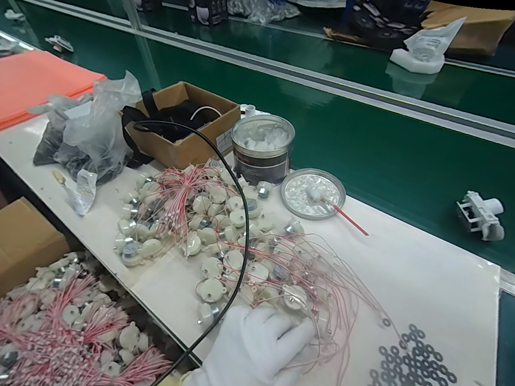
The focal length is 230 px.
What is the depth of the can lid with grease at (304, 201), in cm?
49.3
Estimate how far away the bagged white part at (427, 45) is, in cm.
84.7
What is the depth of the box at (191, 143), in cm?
55.3
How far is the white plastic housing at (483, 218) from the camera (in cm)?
40.9
